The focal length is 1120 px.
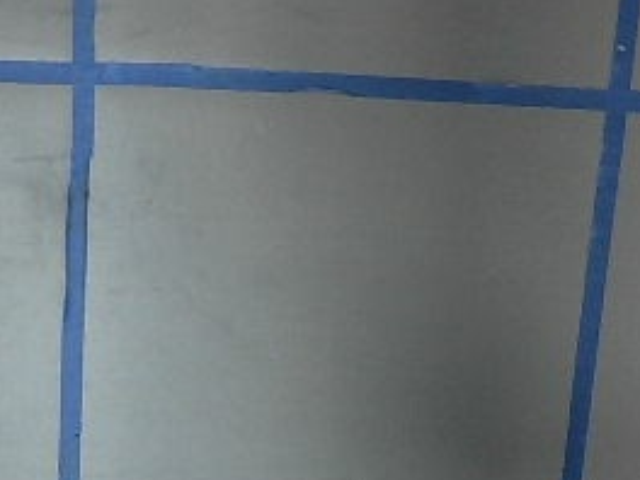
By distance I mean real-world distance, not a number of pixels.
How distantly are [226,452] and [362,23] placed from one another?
0.210 m

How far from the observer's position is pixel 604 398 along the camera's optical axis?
551mm

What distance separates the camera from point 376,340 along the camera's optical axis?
0.532 metres

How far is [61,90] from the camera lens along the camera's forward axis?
494 mm

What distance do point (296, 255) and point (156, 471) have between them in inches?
4.88

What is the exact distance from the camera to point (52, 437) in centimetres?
52.2

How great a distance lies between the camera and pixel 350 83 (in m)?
0.509

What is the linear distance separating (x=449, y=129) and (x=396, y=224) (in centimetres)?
4.9

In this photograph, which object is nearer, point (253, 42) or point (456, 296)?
point (253, 42)

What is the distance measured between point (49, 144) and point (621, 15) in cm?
26.2

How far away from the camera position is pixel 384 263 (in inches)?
20.69

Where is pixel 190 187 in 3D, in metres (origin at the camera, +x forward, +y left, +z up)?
(0.508, 0.059, 0.024)

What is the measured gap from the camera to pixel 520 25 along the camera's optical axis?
51.3cm

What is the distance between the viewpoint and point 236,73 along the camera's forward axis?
1.647 ft

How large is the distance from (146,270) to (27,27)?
0.399ft

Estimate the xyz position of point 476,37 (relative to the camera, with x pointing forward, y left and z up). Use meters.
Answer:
(0.512, -0.069, 0.091)

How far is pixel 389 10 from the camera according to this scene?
1.656ft

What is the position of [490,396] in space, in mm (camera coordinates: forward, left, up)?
(544, -80, -74)

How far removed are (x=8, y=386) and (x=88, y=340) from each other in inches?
1.73
